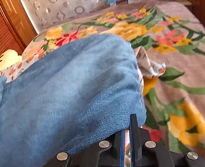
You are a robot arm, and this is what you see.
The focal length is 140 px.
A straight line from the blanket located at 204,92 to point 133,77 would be 13 inches long.
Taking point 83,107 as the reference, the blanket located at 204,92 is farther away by 8 inches.
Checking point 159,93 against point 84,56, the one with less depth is point 84,56.
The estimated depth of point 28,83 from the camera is 9 inches.
